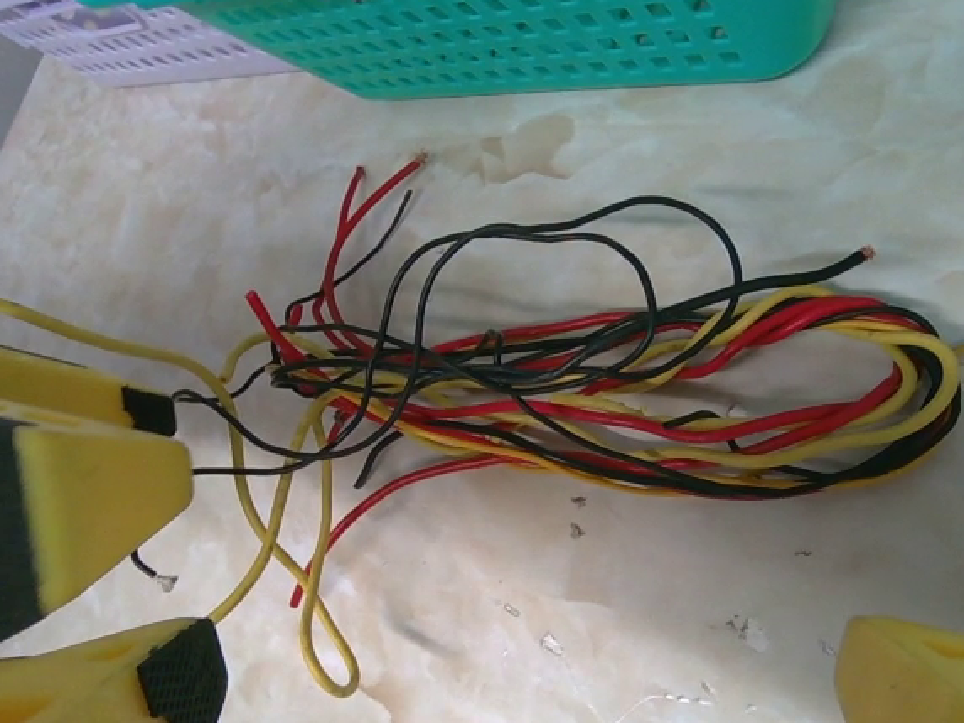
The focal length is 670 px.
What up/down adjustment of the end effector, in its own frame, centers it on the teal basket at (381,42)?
84 mm up
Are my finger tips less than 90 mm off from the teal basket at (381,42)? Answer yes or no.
No
